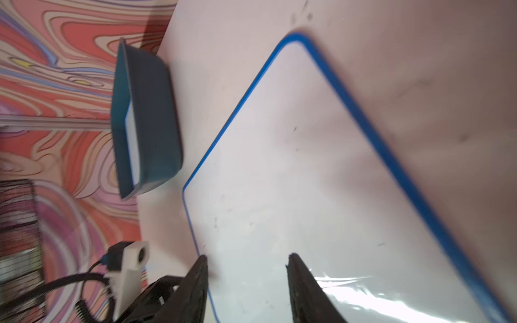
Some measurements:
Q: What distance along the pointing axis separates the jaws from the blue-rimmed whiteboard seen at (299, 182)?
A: 6.8 centimeters
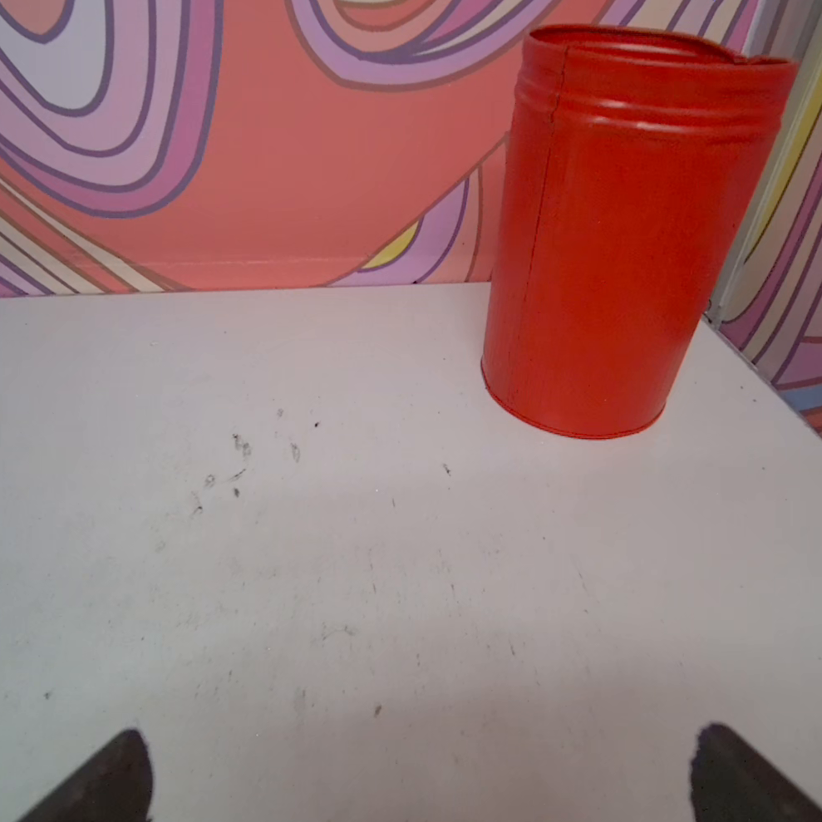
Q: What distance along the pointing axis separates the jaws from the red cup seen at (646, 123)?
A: 18.3 centimeters
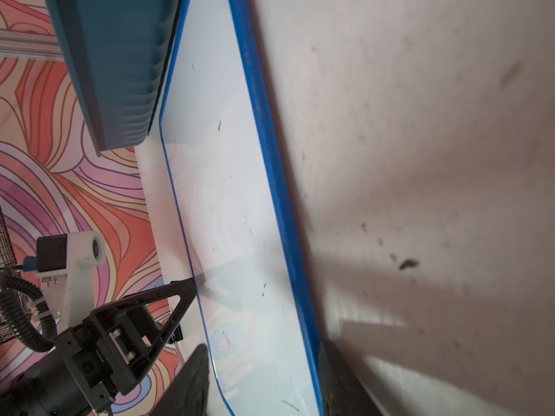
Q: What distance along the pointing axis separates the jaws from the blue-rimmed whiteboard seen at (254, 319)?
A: 6.0 centimeters
